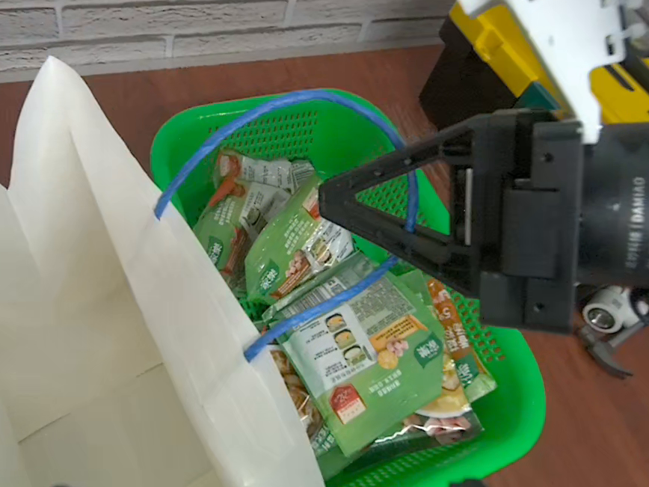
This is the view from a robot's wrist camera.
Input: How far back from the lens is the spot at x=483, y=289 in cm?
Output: around 18.8 cm
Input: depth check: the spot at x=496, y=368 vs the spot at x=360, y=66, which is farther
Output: the spot at x=360, y=66
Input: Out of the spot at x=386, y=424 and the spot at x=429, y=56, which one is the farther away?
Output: the spot at x=429, y=56
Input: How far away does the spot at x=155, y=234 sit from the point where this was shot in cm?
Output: around 23.2 cm
